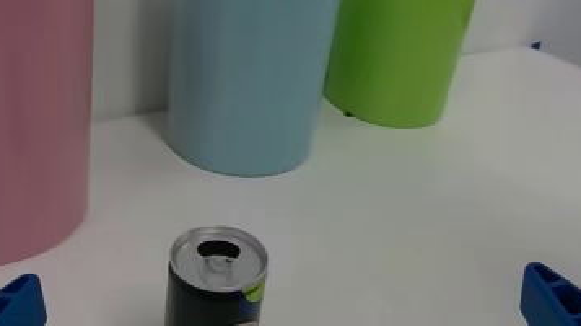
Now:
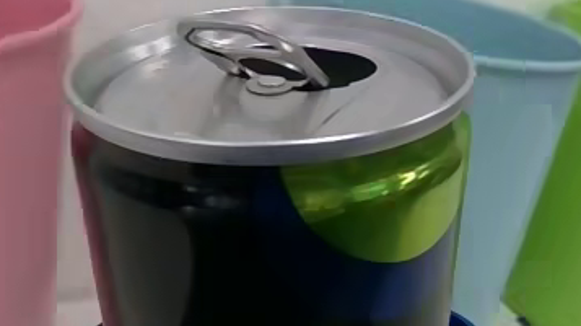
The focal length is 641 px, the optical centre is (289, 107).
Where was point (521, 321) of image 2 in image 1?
[346, 114]
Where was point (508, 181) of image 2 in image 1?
[315, 9]
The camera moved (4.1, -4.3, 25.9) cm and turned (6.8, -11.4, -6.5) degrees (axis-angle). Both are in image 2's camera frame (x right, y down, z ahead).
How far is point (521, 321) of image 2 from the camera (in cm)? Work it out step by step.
In image 1: (346, 114)
Lens distortion: small
Without the rotation = (346, 114) rotated by (-6.8, 11.4, 6.5) degrees = (474, 207)
Disparity in y = 207 - 321 = -114 px
Pixels from centre = 207 - 107 = 100 px
Depth = (focal length * move down - pixels from centre * move ahead) / disparity = (641 * (-4.3) - 100 * 25.9) / (-114) = (-2756.3 - 2590) / (-114) = -5346.3 / (-114) = 46.9 cm
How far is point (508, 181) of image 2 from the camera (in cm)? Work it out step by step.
In image 1: (315, 9)
Lens distortion: small
Without the rotation = (315, 9) rotated by (-6.8, 11.4, 6.5) degrees = (451, 95)
Disparity in y = 95 - 181 = -86 px
Pixels from centre = 95 - 107 = -12 px
Depth = (focal length * move down - pixels from centre * move ahead) / disparity = (641 * (-4.3) - (-12) * 25.9) / (-86) = (-2756.3 - (-310.8)) / (-86) = -2445.5 / (-86) = 28.4 cm
